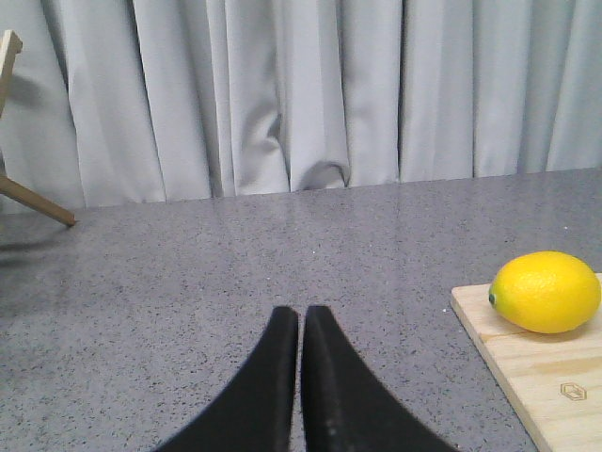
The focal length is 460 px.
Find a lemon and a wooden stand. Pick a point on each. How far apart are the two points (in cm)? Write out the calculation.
Lemon: pixel (545, 291), depth ~ 35.7 cm
Wooden stand: pixel (19, 188), depth ~ 57.3 cm
Gap in the image plane ~ 53.8 cm
Depth gap = 57.3 - 35.7 = 21.6 cm
Total distance = sqrt(gap in the image plane**2 + depth gap**2) = sqrt(53.8**2 + 21.6**2) = 58.0 cm
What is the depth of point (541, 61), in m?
0.702
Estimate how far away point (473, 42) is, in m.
0.688
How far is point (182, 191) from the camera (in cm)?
74.5
